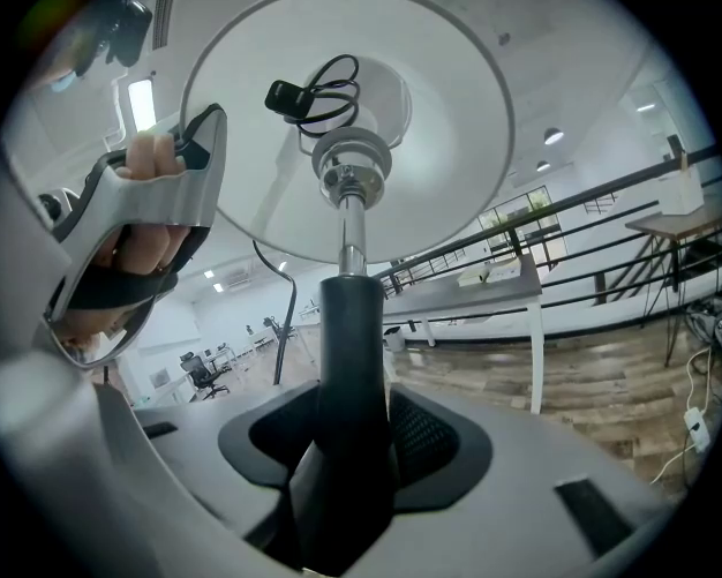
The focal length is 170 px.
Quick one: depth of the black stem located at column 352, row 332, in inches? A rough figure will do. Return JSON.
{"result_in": 3}
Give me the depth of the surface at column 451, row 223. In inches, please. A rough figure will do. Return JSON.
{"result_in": 6}
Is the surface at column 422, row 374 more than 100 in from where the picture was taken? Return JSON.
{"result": false}
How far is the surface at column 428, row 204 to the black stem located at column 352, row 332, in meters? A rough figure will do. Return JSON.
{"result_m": 0.13}
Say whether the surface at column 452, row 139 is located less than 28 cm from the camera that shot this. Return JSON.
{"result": true}
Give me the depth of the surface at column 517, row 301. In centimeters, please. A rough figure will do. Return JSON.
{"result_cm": 56}
